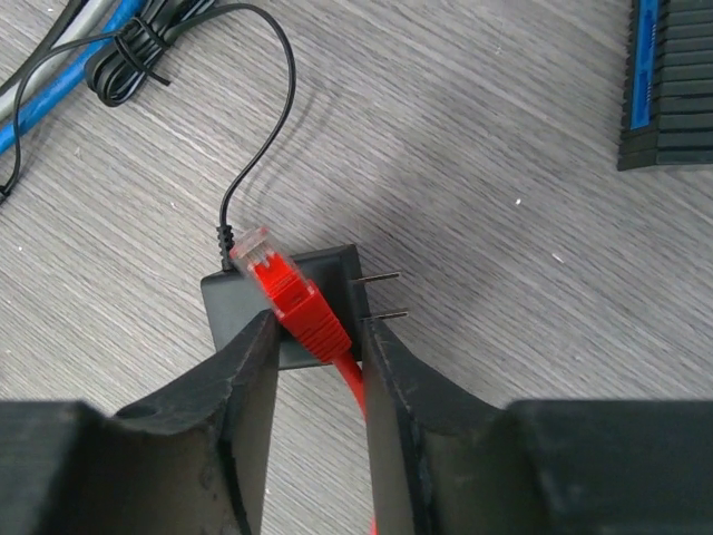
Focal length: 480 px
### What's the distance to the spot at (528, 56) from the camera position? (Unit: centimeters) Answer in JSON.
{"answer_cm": 14.8}

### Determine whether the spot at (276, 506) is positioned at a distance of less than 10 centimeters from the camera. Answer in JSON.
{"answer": false}

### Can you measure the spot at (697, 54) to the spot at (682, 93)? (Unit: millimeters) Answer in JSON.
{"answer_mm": 9}

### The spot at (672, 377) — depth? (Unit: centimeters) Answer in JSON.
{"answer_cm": 15.6}

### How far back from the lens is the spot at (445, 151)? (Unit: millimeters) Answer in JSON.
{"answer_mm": 158}

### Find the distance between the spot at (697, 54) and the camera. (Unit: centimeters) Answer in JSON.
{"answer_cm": 11.8}

